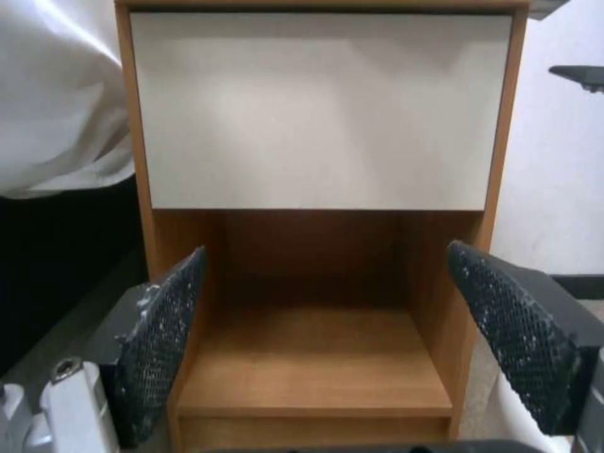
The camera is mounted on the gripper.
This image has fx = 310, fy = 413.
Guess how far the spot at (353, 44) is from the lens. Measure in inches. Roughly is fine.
About 12 inches from the camera.
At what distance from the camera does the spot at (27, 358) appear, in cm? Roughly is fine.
The spot at (27, 358) sits about 32 centimeters away.
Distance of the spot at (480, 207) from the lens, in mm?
I'd say 341 millimeters.
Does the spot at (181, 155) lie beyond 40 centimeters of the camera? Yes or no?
no
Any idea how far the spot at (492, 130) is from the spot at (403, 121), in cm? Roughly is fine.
That's roughly 9 centimeters.
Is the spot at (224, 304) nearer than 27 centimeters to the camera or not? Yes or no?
no
